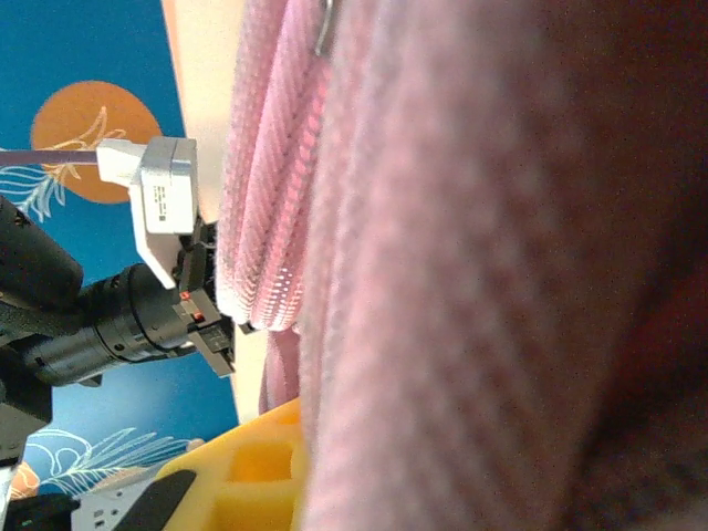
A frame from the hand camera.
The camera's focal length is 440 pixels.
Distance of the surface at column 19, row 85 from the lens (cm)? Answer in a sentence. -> It's roughly 52.6 centimetres from the lens.
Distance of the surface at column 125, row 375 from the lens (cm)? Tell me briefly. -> About 66.3 centimetres from the camera.
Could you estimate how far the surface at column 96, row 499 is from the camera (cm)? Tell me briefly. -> 49.9 centimetres.
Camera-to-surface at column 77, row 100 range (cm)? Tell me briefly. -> 55.7 centimetres from the camera.
